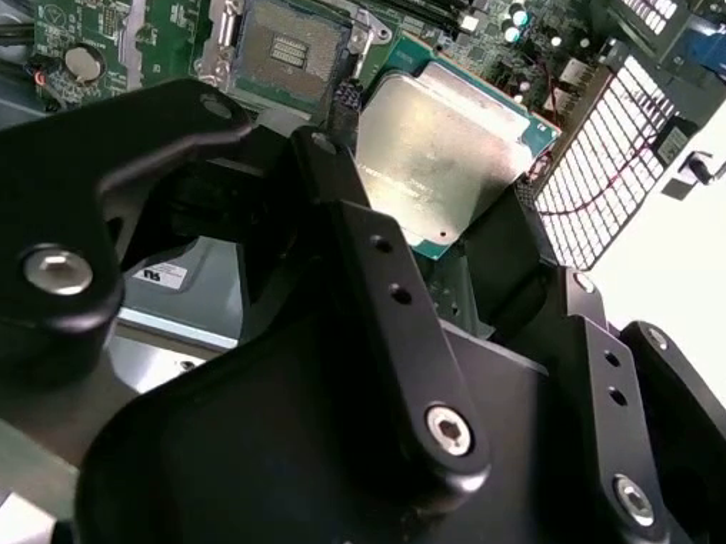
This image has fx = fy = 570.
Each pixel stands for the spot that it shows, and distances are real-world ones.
Q1. How far is the spot at pixel (x=513, y=390) away from the spot at pixel (x=528, y=133)?
A1. Roughly 8.7 centimetres.

Q2. Please report the distance between the lens and the spot at pixel (x=563, y=109).
A2. Roughly 31.7 centimetres.

Q3. Which object has the greater depth, the spot at pixel (x=97, y=309) or the spot at pixel (x=626, y=189)?
A3. The spot at pixel (x=626, y=189).

Q4. Between the spot at pixel (x=528, y=133) and the spot at pixel (x=680, y=7), what's closest to the camera?
A4. The spot at pixel (x=528, y=133).

